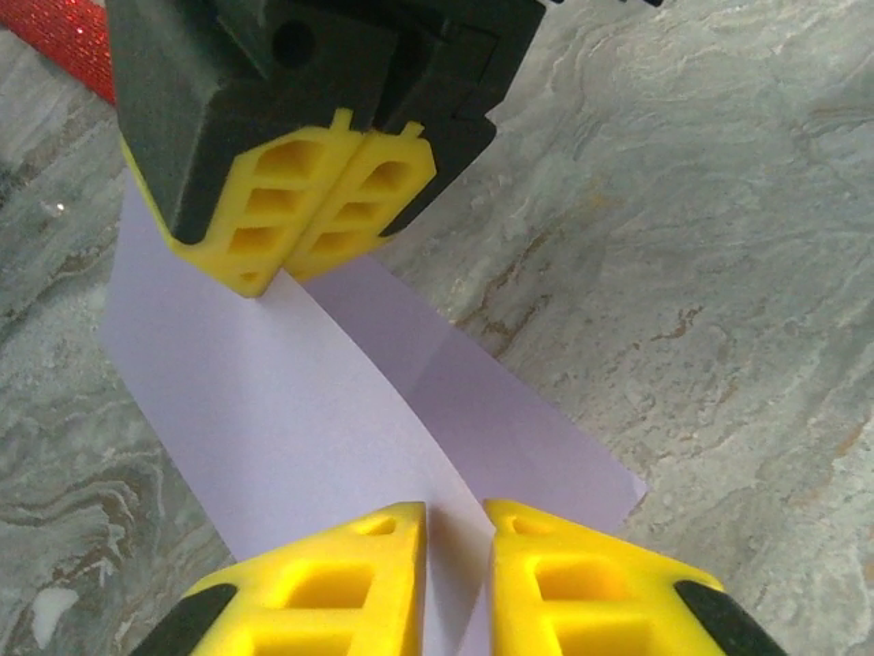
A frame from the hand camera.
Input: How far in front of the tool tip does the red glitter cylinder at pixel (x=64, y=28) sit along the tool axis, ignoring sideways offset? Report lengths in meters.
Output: About 0.254 m.
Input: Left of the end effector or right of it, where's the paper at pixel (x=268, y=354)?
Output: Left.
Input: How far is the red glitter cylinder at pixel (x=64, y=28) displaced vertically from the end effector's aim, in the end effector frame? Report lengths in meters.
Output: Up by 0.094 m.
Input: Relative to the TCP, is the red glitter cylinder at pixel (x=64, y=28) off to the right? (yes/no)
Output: No.
